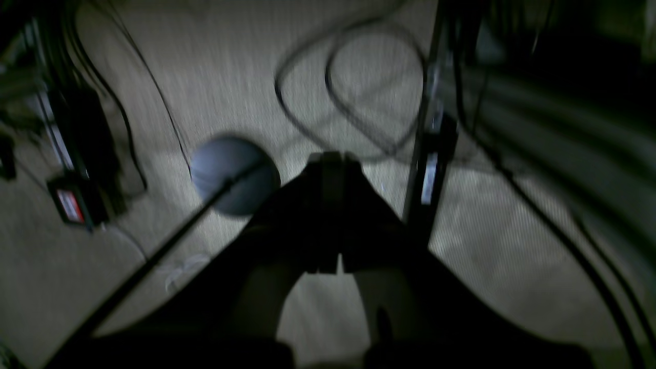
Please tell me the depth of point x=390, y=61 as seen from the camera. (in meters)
0.256
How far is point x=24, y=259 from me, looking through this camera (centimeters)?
44.4
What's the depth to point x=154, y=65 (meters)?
0.297
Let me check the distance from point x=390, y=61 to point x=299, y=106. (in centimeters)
10.0
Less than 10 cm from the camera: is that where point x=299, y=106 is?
No.
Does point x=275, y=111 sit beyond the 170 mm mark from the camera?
Yes.
